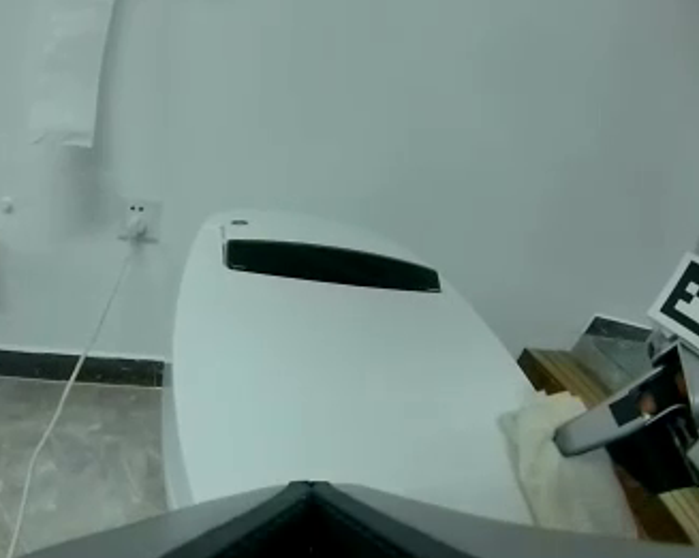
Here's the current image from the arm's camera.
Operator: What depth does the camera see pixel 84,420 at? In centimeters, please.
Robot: approx. 54.0 cm
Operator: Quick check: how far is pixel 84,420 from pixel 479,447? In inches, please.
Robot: approx. 31.3 in
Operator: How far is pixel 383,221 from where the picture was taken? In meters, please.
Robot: approx. 0.721 m
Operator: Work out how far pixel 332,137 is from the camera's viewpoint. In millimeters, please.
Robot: approx. 607 mm
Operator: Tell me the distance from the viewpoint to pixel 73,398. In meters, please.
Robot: approx. 0.573 m
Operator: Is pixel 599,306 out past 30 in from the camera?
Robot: yep
